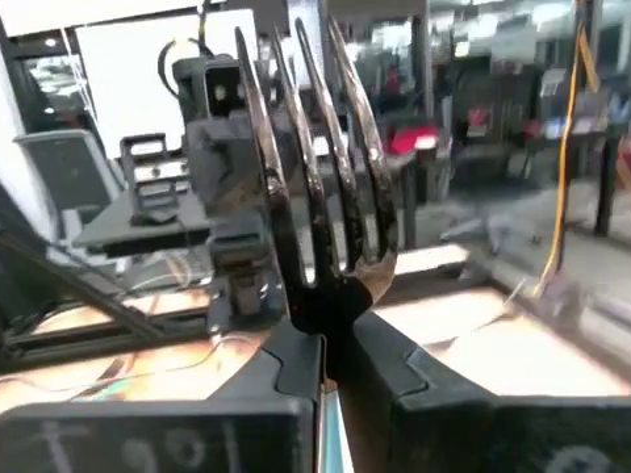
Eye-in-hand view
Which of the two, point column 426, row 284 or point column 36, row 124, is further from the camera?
point column 36, row 124
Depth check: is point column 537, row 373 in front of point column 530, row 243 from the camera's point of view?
yes
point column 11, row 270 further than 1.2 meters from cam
no
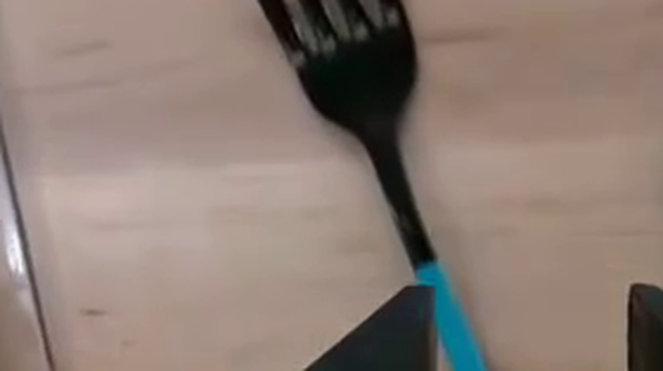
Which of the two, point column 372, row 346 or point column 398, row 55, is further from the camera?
point column 398, row 55
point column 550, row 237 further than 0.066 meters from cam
yes
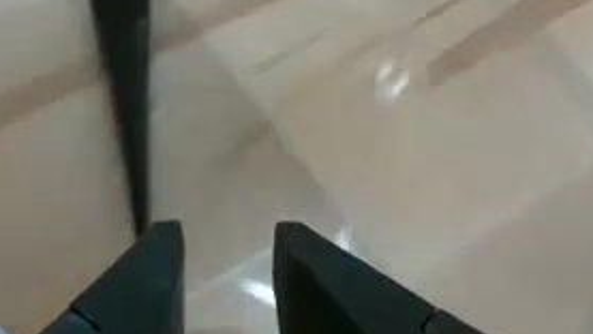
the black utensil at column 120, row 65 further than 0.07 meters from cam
yes
